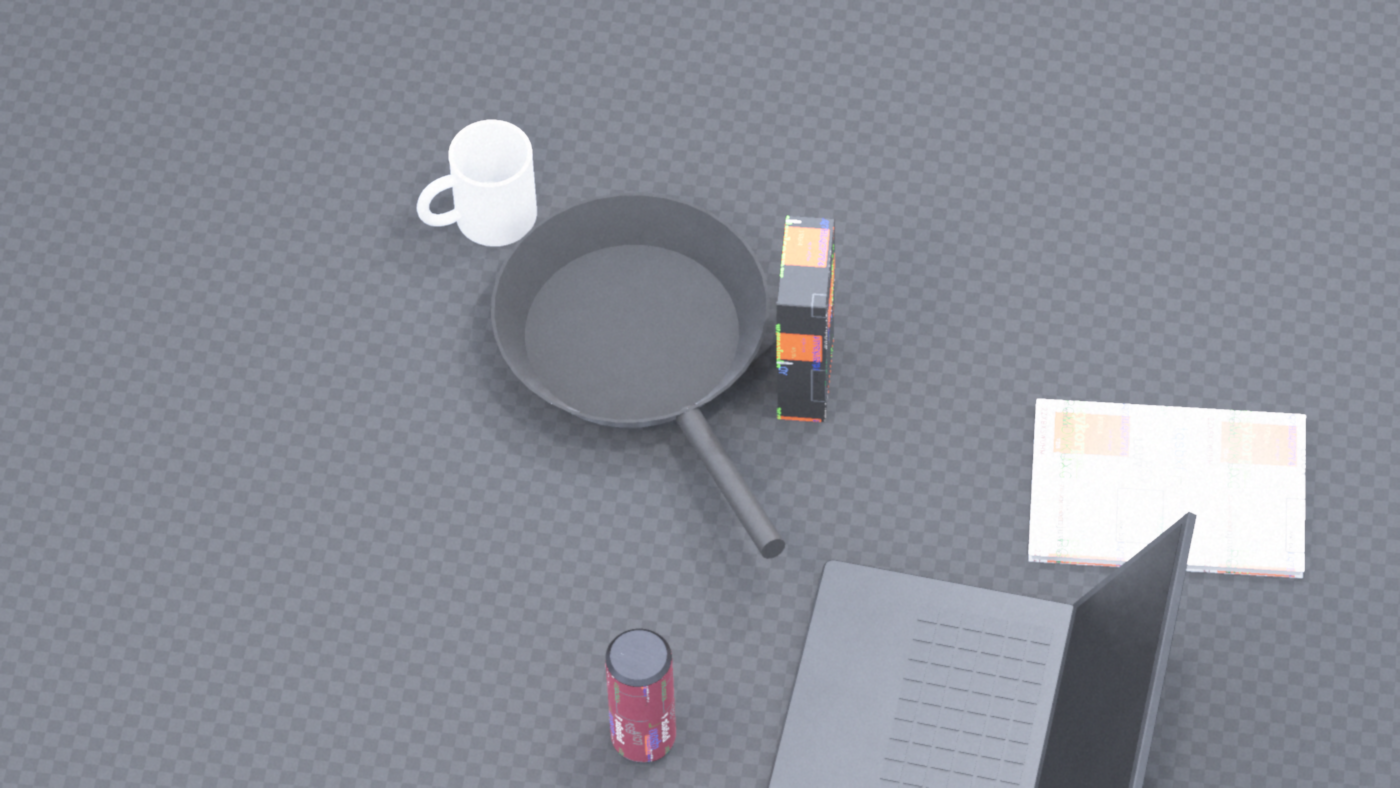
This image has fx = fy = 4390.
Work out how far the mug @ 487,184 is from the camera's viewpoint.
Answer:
Around 3.79 metres.
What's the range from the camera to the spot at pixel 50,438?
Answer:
It's about 3.76 metres away.
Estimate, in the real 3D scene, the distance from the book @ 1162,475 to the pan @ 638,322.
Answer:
approx 0.47 metres
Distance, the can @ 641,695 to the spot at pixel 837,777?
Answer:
~0.19 metres
